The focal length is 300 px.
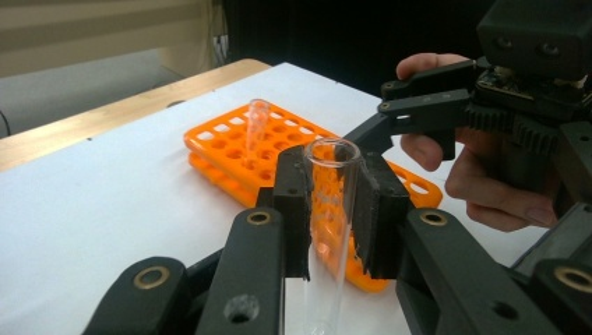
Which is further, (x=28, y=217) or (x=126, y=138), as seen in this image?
(x=126, y=138)

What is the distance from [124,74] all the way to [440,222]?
2340 mm

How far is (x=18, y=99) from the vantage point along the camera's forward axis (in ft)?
5.361

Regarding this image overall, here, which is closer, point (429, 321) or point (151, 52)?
point (429, 321)

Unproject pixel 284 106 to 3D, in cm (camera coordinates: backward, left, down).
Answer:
(-48.1, 1.8, -9.6)

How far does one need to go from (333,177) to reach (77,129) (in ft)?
1.493

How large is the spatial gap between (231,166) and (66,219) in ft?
0.516

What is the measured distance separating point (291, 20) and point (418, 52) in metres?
0.582

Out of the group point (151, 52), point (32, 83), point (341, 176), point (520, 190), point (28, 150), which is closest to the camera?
point (341, 176)

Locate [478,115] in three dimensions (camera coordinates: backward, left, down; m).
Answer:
(-0.164, -0.100, -0.029)

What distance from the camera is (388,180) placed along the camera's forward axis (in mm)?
86

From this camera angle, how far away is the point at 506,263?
29.0 centimetres

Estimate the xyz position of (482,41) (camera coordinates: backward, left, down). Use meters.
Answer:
(-0.161, -0.100, -0.068)

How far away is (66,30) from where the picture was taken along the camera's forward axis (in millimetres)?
1239

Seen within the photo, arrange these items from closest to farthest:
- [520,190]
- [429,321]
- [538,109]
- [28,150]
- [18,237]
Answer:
[429,321] → [538,109] → [520,190] → [18,237] → [28,150]

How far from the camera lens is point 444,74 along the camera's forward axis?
0.643 feet

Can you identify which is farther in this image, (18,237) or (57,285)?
(18,237)

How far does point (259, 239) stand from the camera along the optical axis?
0.066 m

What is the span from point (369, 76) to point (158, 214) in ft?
3.512

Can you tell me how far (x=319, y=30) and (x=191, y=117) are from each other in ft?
3.283

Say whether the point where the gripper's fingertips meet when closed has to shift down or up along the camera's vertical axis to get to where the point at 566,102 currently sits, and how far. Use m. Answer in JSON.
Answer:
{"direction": "up", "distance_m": 0.032}

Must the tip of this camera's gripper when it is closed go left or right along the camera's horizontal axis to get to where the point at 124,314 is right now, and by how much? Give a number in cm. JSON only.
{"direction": "left", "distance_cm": 3.8}

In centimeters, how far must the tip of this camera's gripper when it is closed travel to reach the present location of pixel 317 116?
36.3

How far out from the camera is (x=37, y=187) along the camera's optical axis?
0.300 metres

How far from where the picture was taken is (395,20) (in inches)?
40.89

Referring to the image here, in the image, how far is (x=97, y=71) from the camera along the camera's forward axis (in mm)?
1982

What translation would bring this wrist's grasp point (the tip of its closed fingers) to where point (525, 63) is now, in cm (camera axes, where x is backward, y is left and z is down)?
(-4.2, -10.8, -5.5)
